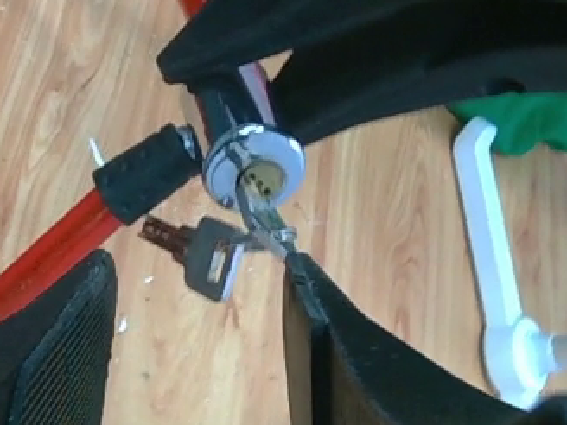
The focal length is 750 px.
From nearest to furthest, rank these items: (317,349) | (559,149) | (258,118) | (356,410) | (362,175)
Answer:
(356,410) < (317,349) < (258,118) < (362,175) < (559,149)

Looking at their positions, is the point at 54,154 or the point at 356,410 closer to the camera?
the point at 356,410

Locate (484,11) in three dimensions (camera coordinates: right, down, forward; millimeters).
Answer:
(42, -42, 156)

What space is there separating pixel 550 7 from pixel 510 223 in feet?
1.783

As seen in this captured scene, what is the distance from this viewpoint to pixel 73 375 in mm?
104

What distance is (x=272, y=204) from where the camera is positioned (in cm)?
17.1

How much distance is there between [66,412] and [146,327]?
24.9cm

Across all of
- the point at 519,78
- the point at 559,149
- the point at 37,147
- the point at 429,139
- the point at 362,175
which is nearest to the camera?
the point at 519,78

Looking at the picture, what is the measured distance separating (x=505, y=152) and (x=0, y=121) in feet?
1.550

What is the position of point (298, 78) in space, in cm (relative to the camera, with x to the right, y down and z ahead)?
(0.3, -3.4, 18.9)

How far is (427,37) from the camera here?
0.166 meters

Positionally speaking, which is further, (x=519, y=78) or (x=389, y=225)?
(x=389, y=225)

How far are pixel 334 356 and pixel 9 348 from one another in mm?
41

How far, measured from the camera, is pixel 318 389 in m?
0.094

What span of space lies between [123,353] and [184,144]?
0.567 ft

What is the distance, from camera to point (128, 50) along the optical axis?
14.37 inches

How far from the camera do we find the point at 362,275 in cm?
48.4

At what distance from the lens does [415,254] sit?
53.8cm

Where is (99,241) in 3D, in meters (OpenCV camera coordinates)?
(-0.049, 0.007, 0.193)

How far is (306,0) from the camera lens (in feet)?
0.527

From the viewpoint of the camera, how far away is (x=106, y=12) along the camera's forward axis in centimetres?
35.8

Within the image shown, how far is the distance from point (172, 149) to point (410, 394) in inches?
4.70
